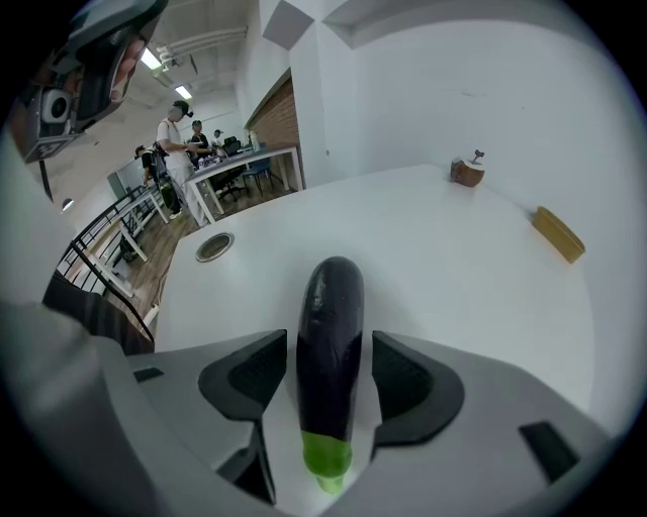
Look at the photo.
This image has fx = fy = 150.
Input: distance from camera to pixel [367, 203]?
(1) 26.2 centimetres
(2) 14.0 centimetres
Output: 1
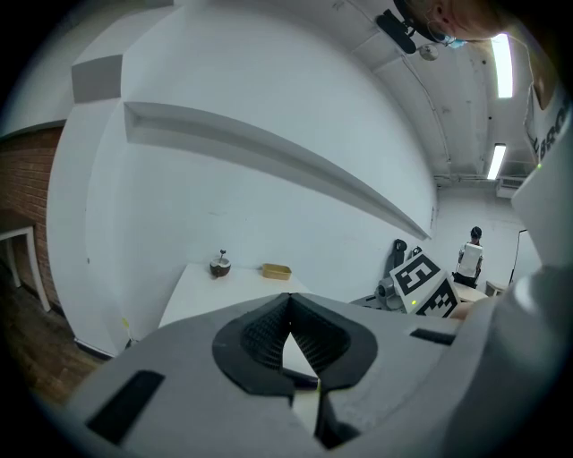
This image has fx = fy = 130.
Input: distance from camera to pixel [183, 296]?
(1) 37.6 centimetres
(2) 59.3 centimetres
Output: 1
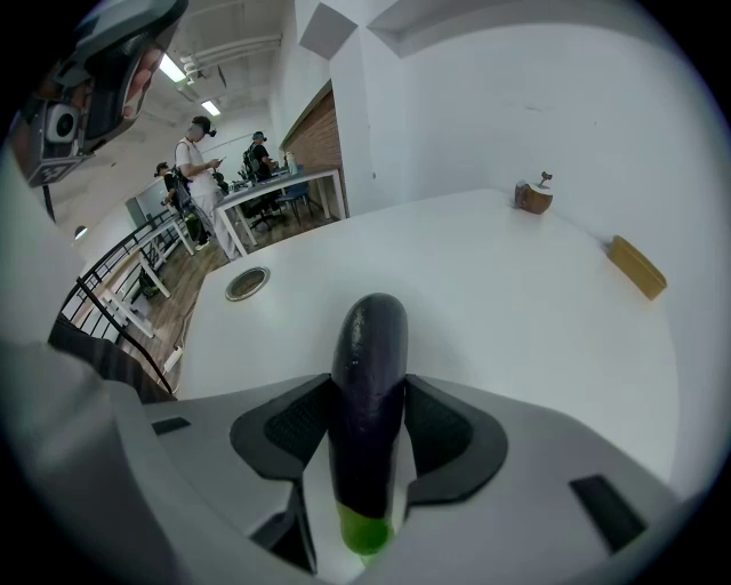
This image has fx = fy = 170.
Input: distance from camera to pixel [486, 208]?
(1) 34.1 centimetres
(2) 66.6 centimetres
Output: 1
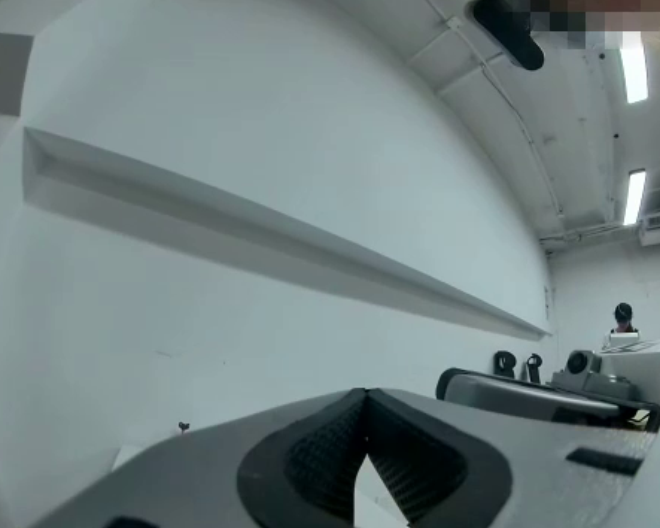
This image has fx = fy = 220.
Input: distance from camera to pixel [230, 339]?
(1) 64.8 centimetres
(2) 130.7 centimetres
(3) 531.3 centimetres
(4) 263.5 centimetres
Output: 1
